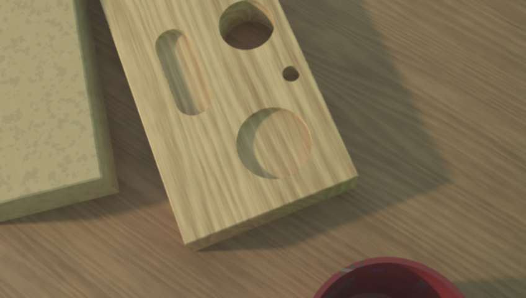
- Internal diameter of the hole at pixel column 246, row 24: 2.9 centimeters
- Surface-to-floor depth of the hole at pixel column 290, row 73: 1.1 centimeters
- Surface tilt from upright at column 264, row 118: 90 degrees
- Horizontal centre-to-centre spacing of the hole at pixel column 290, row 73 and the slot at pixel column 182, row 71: 5.5 centimeters
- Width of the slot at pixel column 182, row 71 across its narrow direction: 1.9 centimeters
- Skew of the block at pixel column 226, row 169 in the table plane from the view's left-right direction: 69 degrees
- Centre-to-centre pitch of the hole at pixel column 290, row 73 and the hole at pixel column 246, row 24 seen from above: 3.6 centimeters
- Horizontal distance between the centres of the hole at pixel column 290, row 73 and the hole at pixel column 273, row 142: 3.7 centimeters
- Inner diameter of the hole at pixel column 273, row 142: 3.7 centimeters
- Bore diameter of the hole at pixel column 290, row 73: 0.9 centimeters
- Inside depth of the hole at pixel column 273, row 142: 0.4 centimeters
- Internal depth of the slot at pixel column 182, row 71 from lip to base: 0.5 centimeters
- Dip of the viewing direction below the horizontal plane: 72 degrees
